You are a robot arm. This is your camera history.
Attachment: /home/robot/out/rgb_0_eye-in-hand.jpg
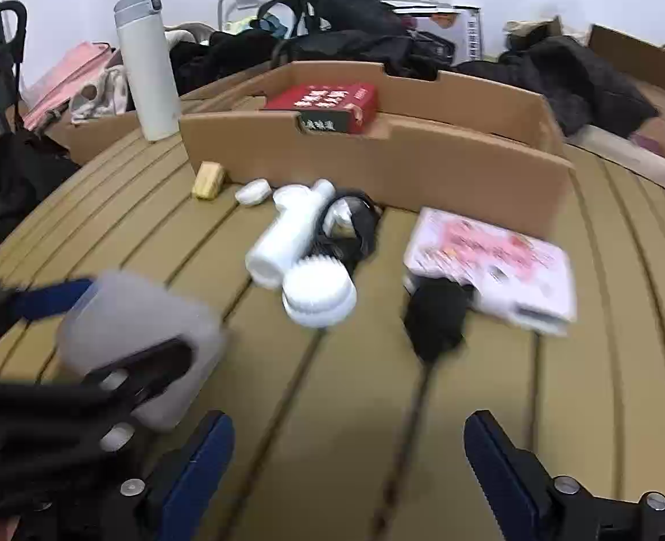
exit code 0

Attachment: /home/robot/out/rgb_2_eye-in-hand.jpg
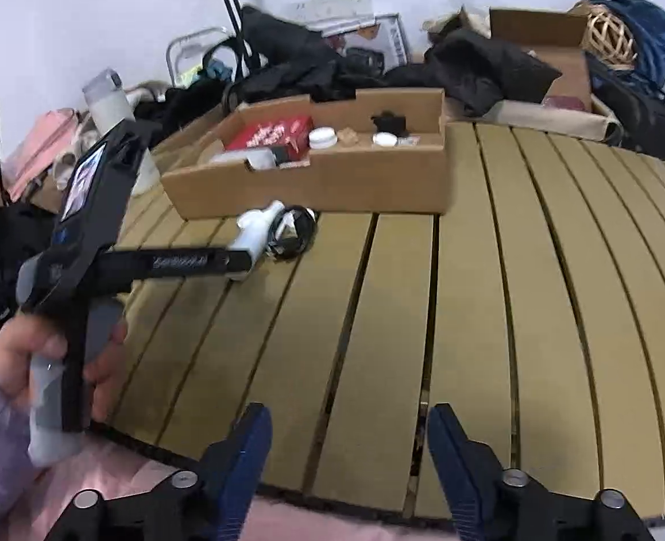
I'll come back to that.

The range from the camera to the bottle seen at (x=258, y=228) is 12.8 inches.
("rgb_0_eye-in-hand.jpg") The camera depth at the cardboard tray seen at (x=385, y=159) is 9.3 inches.
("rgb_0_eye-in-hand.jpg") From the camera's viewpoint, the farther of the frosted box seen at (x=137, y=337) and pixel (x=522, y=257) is pixel (x=522, y=257).
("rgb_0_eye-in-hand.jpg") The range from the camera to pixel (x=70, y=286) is 6.2 inches.
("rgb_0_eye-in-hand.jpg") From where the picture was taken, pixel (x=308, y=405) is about 6.2 inches away.
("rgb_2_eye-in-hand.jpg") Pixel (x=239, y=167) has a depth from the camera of 13.4 inches.
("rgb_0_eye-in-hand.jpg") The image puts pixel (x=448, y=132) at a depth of 8.0 inches.
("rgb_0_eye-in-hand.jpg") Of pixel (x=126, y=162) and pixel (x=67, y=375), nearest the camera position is pixel (x=67, y=375).
